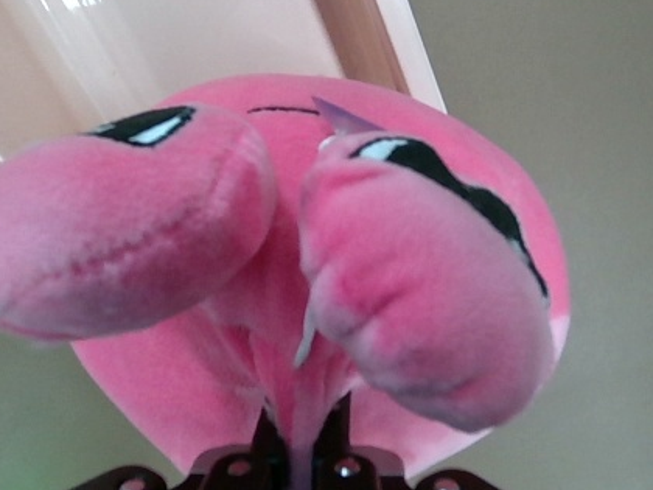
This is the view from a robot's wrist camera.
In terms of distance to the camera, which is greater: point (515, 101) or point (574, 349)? Looks like point (574, 349).
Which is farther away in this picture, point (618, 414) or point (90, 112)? I'd go with point (618, 414).
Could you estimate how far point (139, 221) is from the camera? 10.2 cm, roughly.
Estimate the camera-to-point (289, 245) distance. Looks like 13.1 cm.
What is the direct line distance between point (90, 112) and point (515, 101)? Just about 29.4 cm.
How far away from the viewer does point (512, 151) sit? About 43.5 cm.
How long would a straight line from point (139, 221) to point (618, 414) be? 58.2 cm or so.
